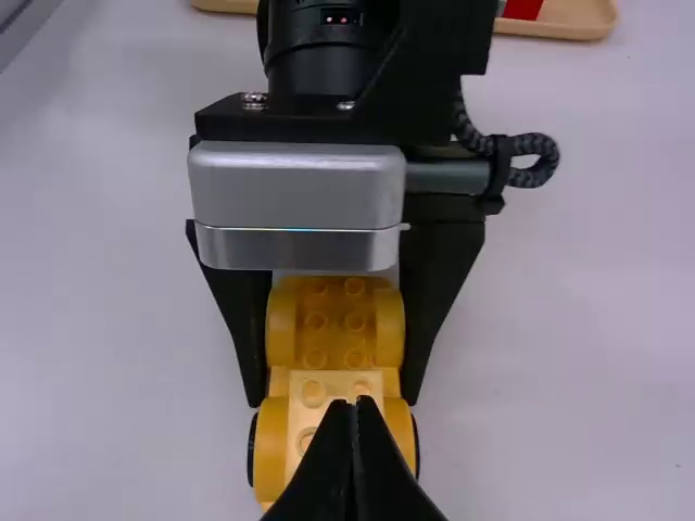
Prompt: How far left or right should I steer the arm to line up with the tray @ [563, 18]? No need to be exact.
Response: 19 cm to the right

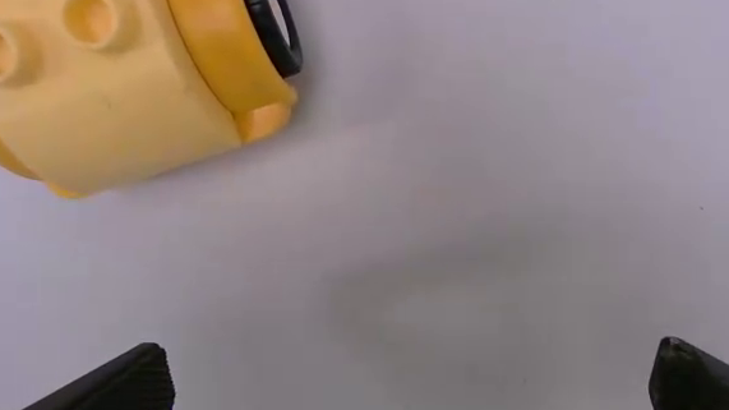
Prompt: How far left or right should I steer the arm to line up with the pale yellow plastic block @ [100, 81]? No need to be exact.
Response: 5 cm to the left

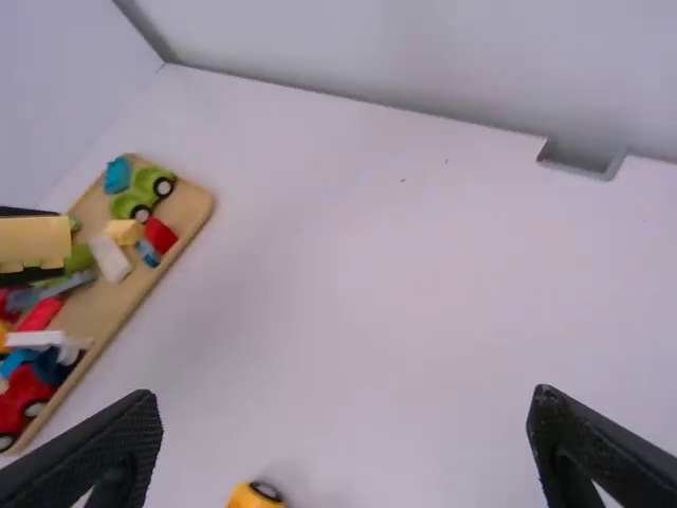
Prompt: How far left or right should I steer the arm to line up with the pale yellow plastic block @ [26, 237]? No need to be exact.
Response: 15 cm to the left

